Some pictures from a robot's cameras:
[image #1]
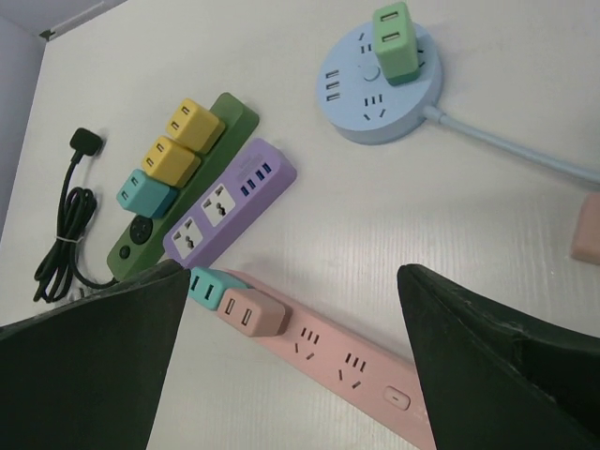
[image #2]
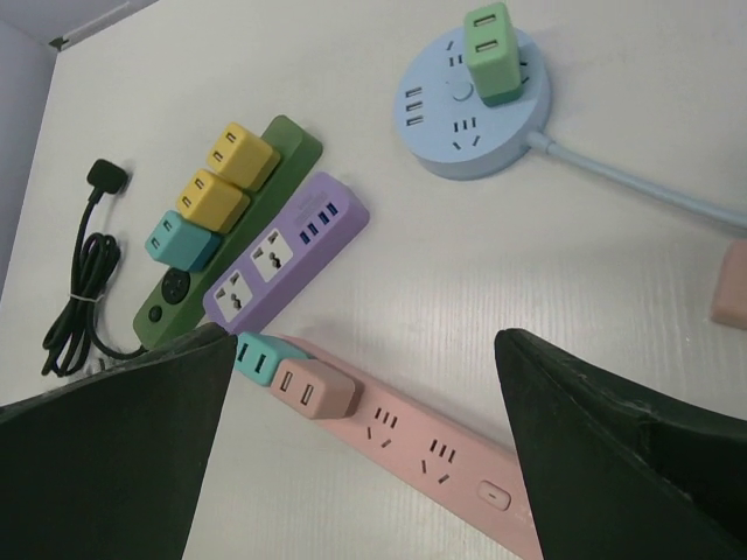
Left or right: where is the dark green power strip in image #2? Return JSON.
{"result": "left"}
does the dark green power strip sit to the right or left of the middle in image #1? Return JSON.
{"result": "left"}
